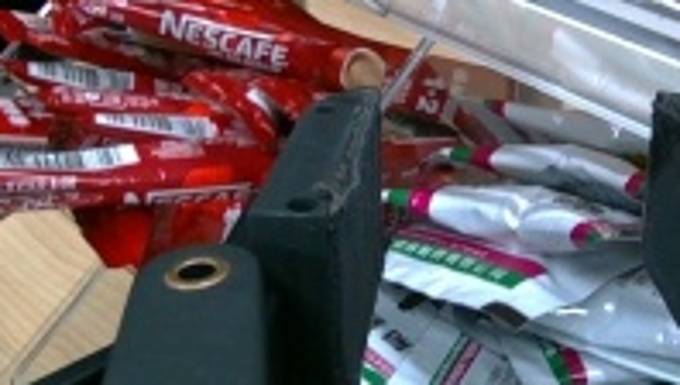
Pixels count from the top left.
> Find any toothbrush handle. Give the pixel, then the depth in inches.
Not in view.
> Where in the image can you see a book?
Not found.
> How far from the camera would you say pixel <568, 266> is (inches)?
6.5 inches.
